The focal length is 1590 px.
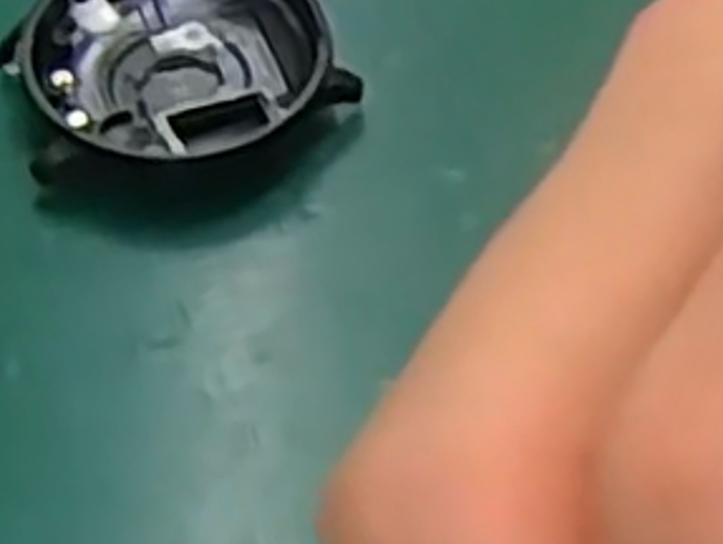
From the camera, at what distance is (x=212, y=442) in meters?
0.21

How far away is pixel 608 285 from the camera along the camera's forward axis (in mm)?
115

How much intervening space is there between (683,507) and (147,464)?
126 mm

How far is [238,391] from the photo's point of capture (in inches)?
8.34

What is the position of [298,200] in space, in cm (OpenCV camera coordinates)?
(-0.9, -1.1, 23.3)

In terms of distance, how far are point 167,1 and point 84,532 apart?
3.54 inches

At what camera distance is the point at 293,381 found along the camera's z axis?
0.21 metres

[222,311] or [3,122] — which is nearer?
[222,311]

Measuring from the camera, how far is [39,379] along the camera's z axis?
8.38 inches

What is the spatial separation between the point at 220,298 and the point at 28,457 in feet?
0.11

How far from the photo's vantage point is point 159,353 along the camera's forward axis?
0.706 feet

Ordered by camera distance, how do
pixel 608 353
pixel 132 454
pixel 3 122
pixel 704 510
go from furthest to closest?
pixel 3 122 > pixel 132 454 > pixel 608 353 > pixel 704 510

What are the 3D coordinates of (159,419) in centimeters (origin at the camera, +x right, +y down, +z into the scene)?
(-2.7, 1.9, 21.0)

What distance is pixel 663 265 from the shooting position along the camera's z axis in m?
0.12

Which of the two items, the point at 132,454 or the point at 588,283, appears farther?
the point at 132,454

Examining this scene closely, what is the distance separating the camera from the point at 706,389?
0.306ft

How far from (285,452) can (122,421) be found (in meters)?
0.02

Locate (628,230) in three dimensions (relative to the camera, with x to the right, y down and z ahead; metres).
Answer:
(0.020, -0.003, 0.118)

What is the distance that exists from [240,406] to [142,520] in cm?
2.0

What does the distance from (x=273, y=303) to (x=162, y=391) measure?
20 millimetres

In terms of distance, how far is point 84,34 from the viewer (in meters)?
0.24

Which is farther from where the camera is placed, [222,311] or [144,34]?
[144,34]

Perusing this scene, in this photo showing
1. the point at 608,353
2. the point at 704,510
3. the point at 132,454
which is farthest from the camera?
the point at 132,454
